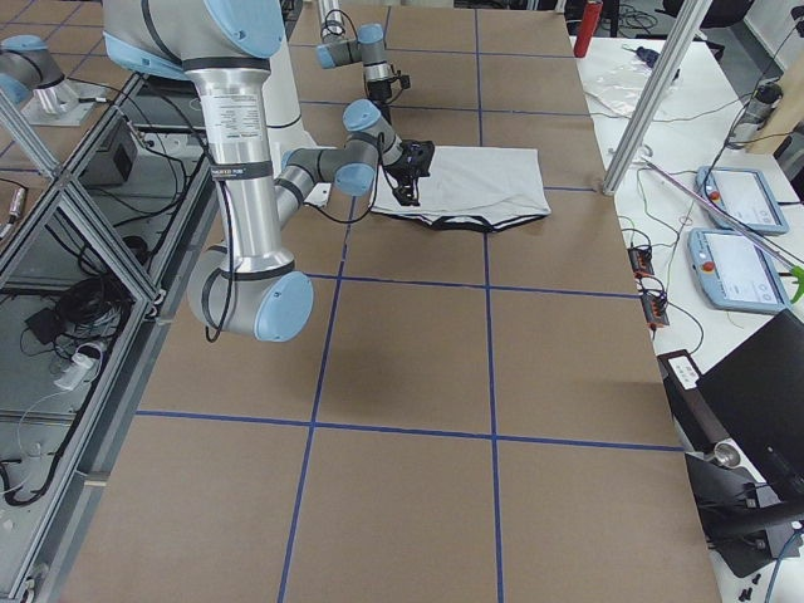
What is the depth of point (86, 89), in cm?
177.1
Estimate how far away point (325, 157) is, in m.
0.994
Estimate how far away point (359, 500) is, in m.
0.934
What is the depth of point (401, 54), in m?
1.935
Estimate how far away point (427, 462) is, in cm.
97.8
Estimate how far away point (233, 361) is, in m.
1.114
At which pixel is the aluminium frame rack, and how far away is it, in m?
(103, 245), 1.795 m
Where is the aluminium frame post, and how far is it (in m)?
(694, 20), 1.012 m
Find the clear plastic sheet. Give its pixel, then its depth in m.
(621, 83), 1.972 m
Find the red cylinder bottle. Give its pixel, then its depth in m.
(589, 19), 1.990 m
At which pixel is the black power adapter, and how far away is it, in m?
(45, 325), 1.979 m
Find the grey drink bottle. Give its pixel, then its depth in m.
(768, 96), 1.582 m
